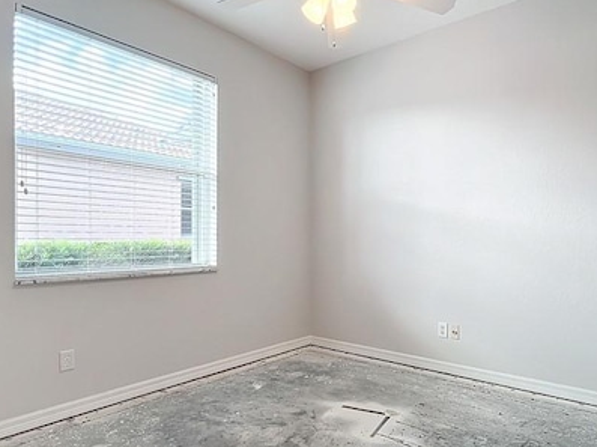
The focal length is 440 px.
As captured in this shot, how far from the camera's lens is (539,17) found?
9.43 feet

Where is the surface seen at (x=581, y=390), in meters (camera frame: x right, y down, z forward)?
(1.82, 1.08, 2.57)

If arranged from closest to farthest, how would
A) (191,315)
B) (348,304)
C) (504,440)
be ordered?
(504,440), (191,315), (348,304)

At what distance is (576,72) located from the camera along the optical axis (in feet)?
8.86

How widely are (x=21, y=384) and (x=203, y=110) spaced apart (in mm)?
2121

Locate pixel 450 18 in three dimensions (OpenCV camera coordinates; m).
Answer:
(1.15, -1.51, 3.26)

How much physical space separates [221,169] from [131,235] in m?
0.89

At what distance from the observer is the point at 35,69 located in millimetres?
2572

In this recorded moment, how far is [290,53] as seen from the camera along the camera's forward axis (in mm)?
3953

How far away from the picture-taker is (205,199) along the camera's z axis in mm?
3441

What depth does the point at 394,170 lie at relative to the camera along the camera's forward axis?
3652 mm

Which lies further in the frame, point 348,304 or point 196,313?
point 348,304

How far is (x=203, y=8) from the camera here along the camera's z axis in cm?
327

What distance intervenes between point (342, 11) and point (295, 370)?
2.51 metres

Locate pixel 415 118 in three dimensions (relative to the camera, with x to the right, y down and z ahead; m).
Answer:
(0.97, -0.85, 3.53)

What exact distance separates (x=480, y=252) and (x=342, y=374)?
140 cm

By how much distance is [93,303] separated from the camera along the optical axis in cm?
275

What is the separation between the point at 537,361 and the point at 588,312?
0.48 meters

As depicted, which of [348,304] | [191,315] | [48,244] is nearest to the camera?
[48,244]

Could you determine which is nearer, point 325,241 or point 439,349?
point 439,349

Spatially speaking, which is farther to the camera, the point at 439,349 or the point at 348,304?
the point at 348,304

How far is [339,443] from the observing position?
214cm

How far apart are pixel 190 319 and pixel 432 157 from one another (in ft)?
7.32
